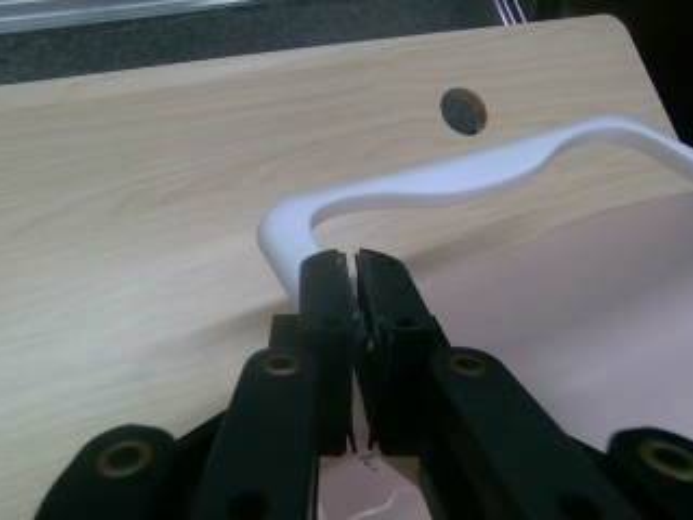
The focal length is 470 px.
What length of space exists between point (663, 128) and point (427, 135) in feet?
0.952

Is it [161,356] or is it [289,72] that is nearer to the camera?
[161,356]

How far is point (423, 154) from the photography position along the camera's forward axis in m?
0.428

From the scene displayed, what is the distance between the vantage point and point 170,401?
314 millimetres

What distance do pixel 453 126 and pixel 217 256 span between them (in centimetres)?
25.9

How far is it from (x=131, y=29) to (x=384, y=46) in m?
0.880

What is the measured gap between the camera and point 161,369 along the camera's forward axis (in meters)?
0.317

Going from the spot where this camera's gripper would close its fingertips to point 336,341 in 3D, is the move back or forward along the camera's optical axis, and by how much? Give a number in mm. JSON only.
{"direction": "back", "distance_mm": 32}

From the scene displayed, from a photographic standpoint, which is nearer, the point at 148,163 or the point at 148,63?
the point at 148,163

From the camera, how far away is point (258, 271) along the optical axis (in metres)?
0.355

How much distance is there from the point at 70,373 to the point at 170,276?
92 millimetres

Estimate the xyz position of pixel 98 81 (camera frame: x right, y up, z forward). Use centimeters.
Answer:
(-19.1, 13.8, 34.4)

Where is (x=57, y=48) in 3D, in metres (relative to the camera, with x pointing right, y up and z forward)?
(-0.640, 0.468, 0.978)

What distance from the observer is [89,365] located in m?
0.302

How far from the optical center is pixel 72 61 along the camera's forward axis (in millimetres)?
984

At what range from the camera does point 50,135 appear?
0.324 meters

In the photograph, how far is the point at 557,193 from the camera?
46.9 centimetres

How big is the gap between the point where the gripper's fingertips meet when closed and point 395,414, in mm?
37

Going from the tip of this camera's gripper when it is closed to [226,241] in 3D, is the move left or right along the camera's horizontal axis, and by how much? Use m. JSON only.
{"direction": "left", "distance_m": 0.091}

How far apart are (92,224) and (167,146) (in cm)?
8.3

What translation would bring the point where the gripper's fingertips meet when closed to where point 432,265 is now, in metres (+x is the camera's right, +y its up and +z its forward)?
(0.072, 0.003, 0.292)

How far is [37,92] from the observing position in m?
0.327

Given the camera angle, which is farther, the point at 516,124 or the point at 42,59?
the point at 42,59

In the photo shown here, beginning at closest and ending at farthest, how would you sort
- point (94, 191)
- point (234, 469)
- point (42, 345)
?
point (234, 469) < point (42, 345) < point (94, 191)

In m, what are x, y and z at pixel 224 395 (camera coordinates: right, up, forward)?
(-0.088, -0.096, 0.327)

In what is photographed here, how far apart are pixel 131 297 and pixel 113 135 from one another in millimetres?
125

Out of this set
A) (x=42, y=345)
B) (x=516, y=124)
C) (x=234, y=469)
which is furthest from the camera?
(x=516, y=124)
